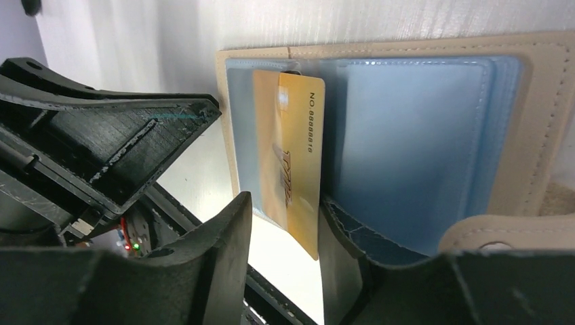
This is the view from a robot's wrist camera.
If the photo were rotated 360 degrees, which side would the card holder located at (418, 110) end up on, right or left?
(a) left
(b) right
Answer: (b)
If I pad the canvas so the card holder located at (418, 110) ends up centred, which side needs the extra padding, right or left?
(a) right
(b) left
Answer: (a)
